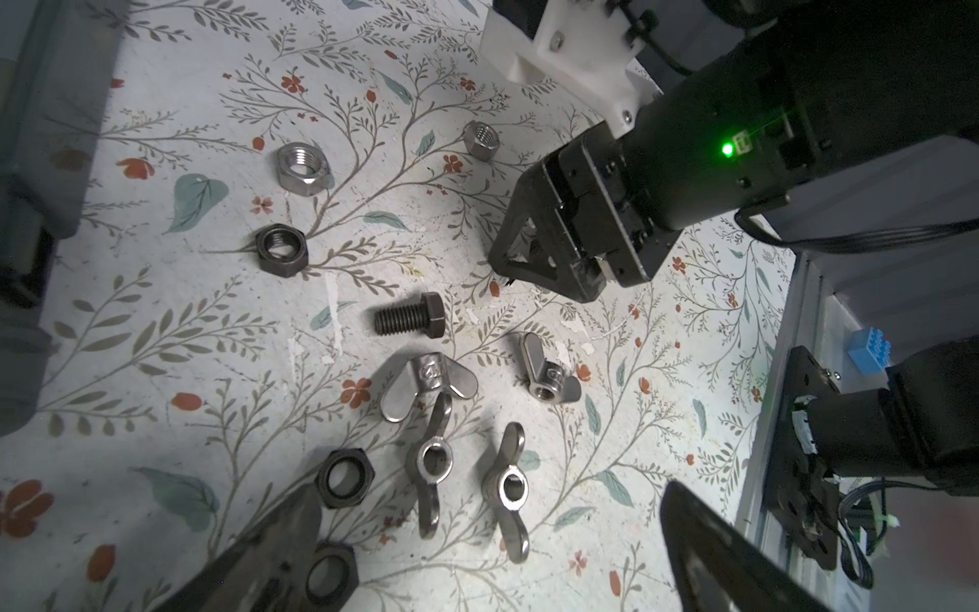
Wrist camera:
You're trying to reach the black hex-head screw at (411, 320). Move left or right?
left
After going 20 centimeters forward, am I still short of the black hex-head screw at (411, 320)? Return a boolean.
false
